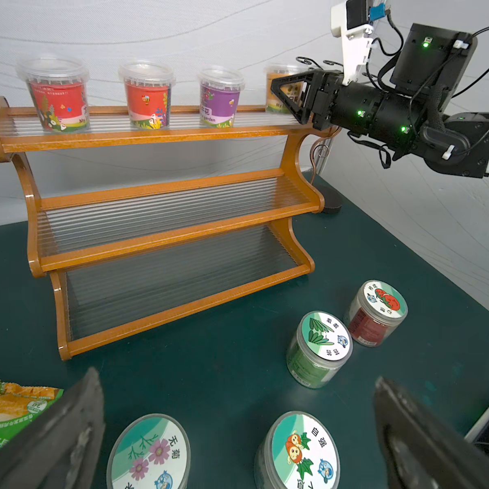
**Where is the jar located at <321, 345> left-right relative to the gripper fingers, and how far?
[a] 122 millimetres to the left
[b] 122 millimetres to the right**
b

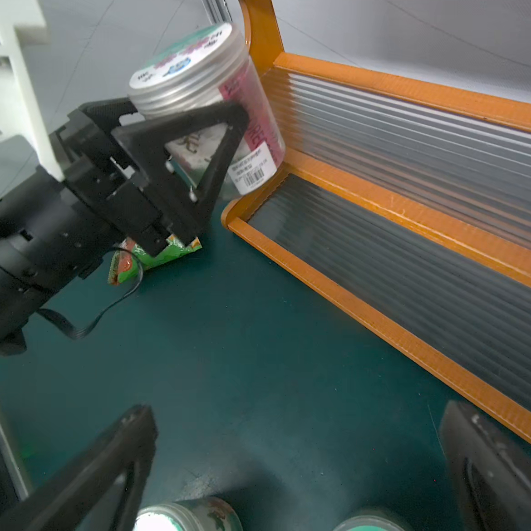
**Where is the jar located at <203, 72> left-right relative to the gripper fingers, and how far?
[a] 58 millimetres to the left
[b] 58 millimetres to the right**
a

